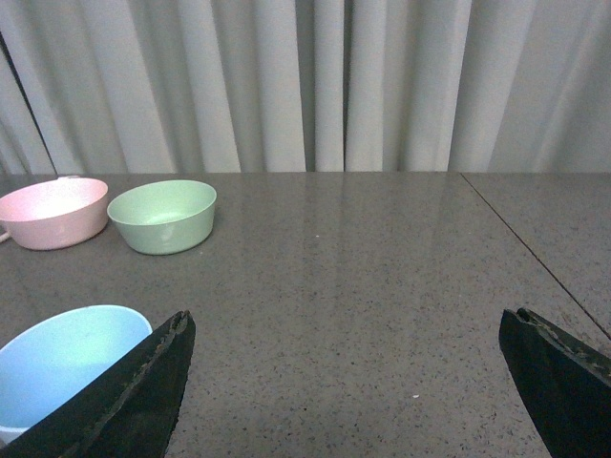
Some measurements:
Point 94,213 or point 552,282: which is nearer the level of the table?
It's point 552,282.
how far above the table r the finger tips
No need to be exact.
The tips are 15 cm up.
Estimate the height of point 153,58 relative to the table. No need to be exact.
Its height is 17 cm.
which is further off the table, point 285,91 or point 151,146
Point 285,91 is higher.
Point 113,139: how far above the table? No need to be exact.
It's 5 cm up.
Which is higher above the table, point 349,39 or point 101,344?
It's point 349,39.
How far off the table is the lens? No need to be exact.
The camera is at 22 cm.
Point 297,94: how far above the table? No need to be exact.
It's 12 cm up.
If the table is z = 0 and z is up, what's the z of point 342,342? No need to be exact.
Its height is 0 cm.
